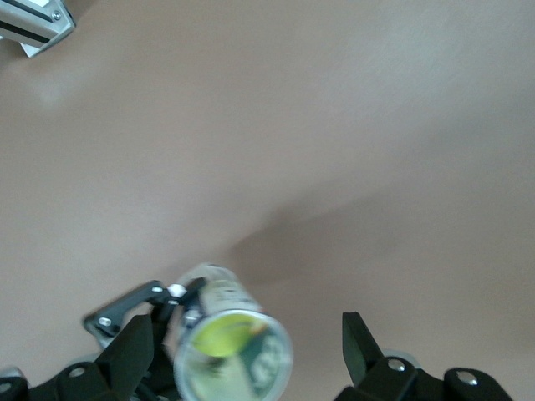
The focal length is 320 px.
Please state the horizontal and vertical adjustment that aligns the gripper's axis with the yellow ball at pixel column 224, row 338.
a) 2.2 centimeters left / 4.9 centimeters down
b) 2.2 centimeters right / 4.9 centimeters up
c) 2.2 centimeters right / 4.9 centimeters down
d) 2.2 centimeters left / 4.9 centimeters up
a) 2.2 centimeters left / 4.9 centimeters down
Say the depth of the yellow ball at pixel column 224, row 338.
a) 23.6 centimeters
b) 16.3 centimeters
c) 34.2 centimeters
a) 23.6 centimeters
